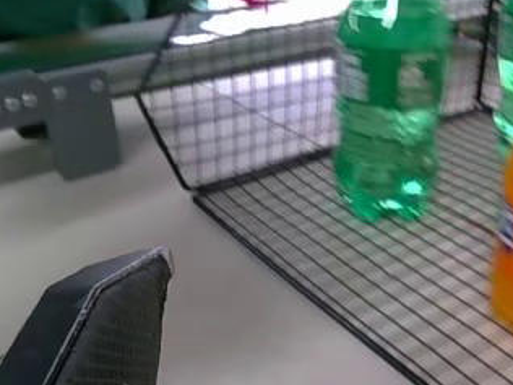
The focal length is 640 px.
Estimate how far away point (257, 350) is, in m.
0.28
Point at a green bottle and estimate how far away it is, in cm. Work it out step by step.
Location: (393, 30)
Opposite edges: (336, 61), (445, 68)
Size in the image = √((445 − 336)² + (68 − 61)²) = 109 px
Actual size ≈ 5.7 cm
Depth = focal length × actual size ÷ size in the image = 640 × 5.7 ÷ 109 = 33.5 cm
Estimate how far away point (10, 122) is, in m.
0.38
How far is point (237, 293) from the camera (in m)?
0.32
